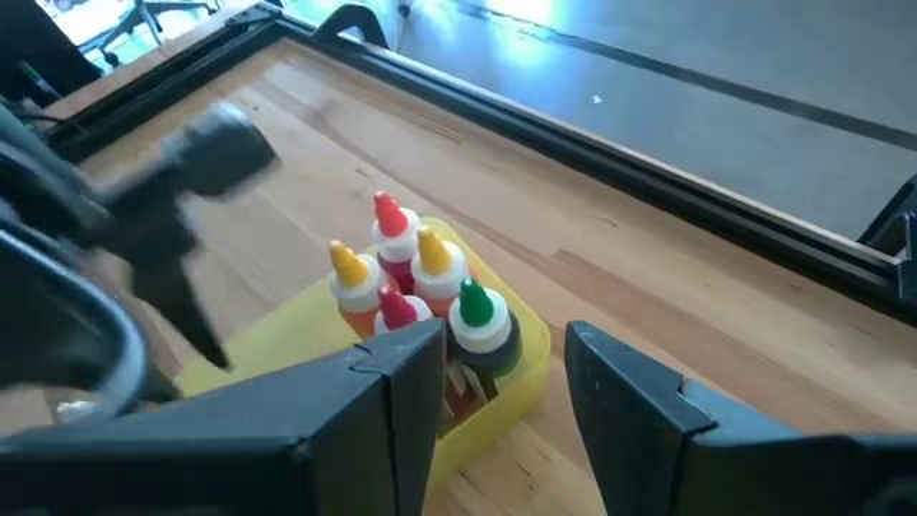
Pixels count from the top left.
Which horizontal and vertical shift centers the end effector on the yellow tray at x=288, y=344, in inches?
5.3 inches left; 4.5 inches down

Q: how far are the fingertips from the bottle at x=358, y=278, in inches?
5.5 inches

how far in front of the tool tip is the yellow tray, along the approach
I need it in inches.
7.3 inches

